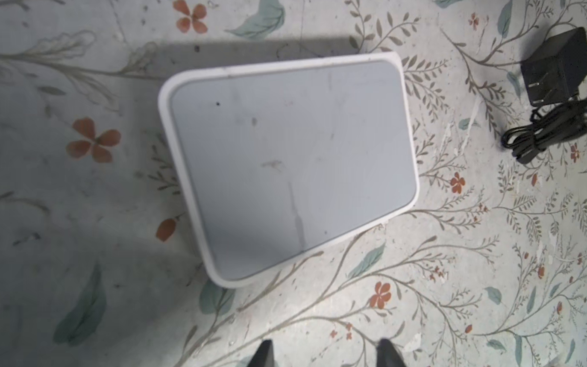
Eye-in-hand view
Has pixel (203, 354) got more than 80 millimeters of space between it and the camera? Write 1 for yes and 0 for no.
1
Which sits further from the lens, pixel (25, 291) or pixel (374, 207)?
pixel (374, 207)
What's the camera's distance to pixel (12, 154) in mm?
97
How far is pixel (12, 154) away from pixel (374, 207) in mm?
126
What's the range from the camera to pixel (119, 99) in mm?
107
